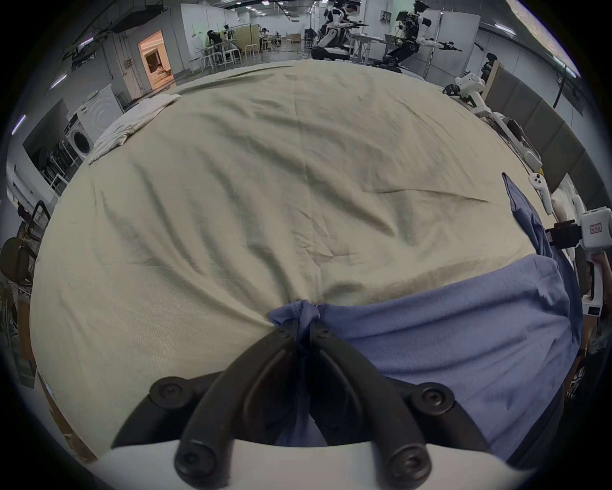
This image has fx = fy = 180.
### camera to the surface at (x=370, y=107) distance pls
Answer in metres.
0.211 m.

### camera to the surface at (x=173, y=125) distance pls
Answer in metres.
0.201 m.

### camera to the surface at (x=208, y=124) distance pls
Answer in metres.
0.185 m.

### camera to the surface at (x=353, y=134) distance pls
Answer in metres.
0.169 m.

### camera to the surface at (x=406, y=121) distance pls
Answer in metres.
0.200 m.

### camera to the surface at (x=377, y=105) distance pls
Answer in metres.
0.217 m.

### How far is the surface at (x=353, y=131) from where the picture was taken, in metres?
0.172 m.

